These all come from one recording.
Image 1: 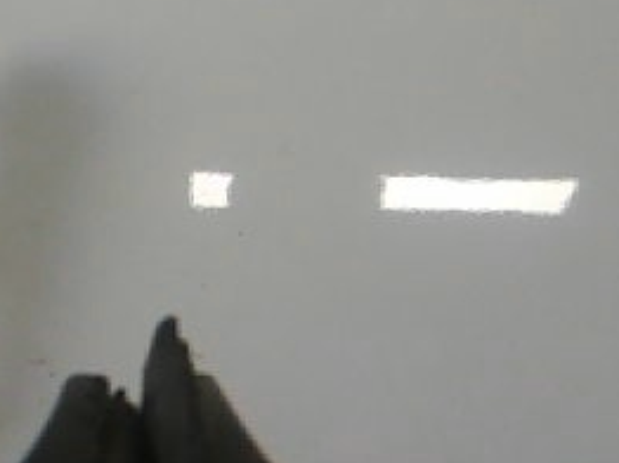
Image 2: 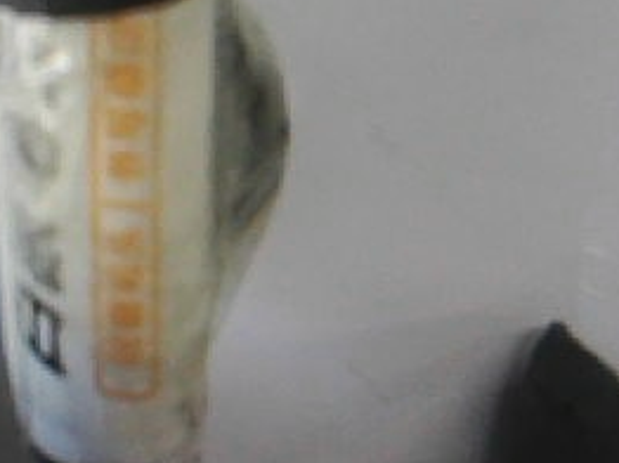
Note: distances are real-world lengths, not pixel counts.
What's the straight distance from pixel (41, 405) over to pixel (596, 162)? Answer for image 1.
Approx. 19.2 centimetres
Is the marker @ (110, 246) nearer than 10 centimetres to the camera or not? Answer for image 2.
Yep
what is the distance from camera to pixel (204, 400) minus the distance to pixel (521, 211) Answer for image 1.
Approx. -27.2 centimetres
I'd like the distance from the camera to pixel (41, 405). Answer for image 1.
Approx. 35.4 centimetres
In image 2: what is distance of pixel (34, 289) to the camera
Approx. 8.7 centimetres
